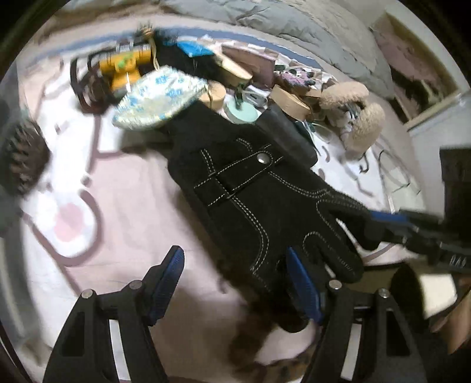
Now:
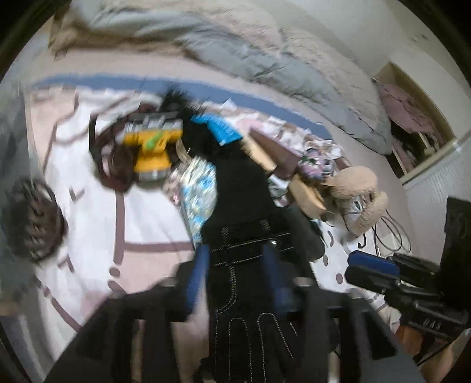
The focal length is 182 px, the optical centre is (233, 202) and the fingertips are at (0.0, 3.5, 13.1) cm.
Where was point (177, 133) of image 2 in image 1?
[147, 53]
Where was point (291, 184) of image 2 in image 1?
[272, 94]
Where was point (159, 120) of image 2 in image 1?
[129, 45]
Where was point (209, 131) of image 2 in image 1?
[179, 49]
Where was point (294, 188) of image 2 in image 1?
[273, 93]
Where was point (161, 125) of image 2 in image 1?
[131, 48]
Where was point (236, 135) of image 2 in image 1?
[206, 51]
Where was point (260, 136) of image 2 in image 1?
[232, 50]
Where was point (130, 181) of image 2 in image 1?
[107, 102]
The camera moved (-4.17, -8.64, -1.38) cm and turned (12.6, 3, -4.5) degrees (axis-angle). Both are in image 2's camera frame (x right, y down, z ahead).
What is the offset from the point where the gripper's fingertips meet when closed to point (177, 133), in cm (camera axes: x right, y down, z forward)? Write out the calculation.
Match in image 1: (147, 53)
Lens distortion: too large to triangulate
Estimated depth ≈ 21.3 cm
Right of the camera ≈ -7.1 cm
Down from the camera ≈ -8.8 cm
Offset = (right, down, depth) − fingertips = (-7.1, -8.8, 21.3) − (0.0, 3.5, 13.1) = (-7.1, -12.3, 8.2) cm
Between the fingers? no
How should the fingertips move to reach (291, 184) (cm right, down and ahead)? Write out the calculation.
Match in image 1: (272, 94)
Lens distortion: too large to triangulate
Estimated depth ≈ 29.9 cm
Right of the camera ≈ 10.0 cm
Down from the camera ≈ -3.0 cm
Offset = (right, down, depth) − fingertips = (10.0, -3.0, 29.9) − (0.0, 3.5, 13.1) = (10.0, -6.5, 16.8) cm
Between the fingers? no
